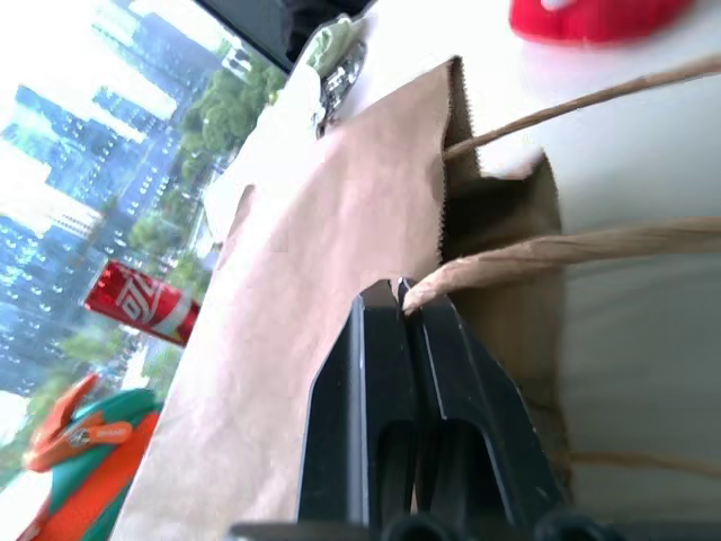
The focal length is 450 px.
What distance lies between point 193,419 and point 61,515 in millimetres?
184

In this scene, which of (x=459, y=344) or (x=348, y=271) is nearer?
(x=459, y=344)

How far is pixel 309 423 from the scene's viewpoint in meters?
0.06

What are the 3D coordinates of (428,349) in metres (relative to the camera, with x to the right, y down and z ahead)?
(0.011, 0.012, 0.070)

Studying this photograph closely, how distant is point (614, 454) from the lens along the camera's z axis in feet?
0.41

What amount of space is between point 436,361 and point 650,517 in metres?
0.09

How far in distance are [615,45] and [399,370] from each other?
0.21 m

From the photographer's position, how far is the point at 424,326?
0.07 m

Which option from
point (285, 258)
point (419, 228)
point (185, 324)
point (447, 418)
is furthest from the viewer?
point (185, 324)

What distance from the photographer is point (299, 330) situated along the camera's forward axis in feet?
0.48

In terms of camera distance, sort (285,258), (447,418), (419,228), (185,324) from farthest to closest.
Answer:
(185,324) → (285,258) → (419,228) → (447,418)

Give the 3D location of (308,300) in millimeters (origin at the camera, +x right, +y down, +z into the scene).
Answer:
(-17, 9, 151)

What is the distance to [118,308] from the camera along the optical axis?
44.1 cm

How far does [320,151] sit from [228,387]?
9.9 centimetres

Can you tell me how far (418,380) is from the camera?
6.9cm

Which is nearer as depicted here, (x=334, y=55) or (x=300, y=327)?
(x=300, y=327)

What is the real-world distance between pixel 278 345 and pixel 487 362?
9.5 cm

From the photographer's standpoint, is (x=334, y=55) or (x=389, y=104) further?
(x=334, y=55)

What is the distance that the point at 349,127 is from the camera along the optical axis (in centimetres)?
17.1

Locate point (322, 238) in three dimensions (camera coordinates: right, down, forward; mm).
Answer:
(-13, -13, 160)

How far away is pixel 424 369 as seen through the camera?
6.9 centimetres

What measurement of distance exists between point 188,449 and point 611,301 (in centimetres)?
15.8

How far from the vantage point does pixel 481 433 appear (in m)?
0.06
